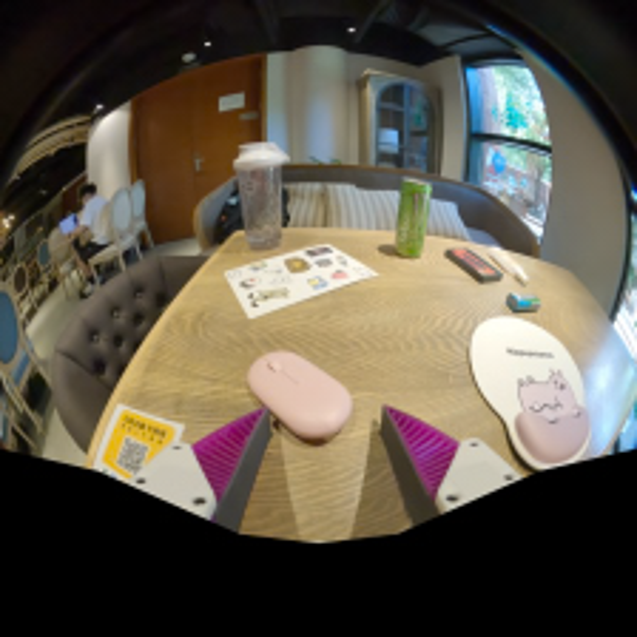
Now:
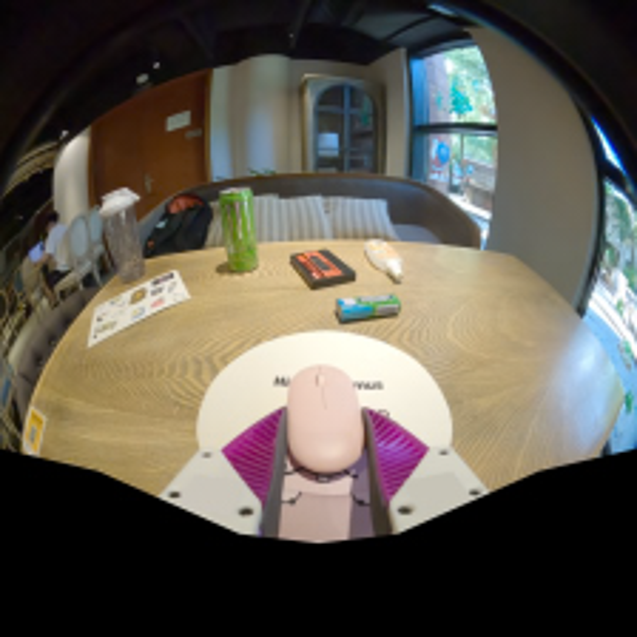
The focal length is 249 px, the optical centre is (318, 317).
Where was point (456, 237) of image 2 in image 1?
[518, 246]
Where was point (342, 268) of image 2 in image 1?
[492, 269]
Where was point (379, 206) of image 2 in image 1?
[452, 208]
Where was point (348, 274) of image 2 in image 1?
[498, 274]
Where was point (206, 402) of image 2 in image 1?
[474, 369]
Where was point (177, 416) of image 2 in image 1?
[455, 385]
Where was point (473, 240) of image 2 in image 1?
[532, 250]
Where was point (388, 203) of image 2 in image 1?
[458, 206]
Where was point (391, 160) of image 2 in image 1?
[447, 163]
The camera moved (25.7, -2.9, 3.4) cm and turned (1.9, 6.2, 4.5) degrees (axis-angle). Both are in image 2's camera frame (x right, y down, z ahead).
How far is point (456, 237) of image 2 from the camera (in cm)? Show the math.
Same point in image 1: (518, 246)
Lens distortion: too large to triangulate
Depth ≈ 108.6 cm
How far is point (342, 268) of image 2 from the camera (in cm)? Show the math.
Same point in image 1: (492, 269)
Lens distortion: too large to triangulate
Depth ≈ 40.8 cm
